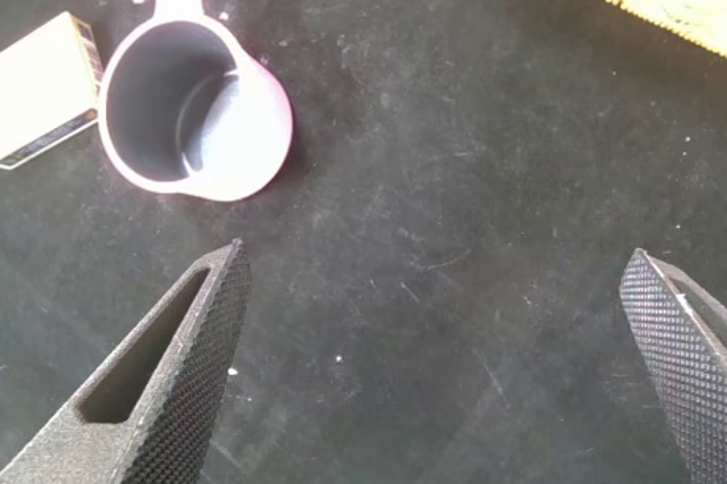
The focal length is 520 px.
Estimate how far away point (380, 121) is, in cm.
27.8
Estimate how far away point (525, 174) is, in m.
0.257
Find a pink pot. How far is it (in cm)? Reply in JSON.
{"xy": [195, 109], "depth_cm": 30.8}
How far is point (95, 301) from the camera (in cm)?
32.9
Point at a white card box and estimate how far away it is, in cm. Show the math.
Position in the image: (35, 90)
Edges: (8, 46), (61, 140)
Apparent size = √((61 − 8)² + (140 − 46)²) = 108 px
Actual size ≈ 6.7 cm
Distance from the camera = focal length × actual size / apparent size = 520 × 6.7 / 108 = 32.3 cm
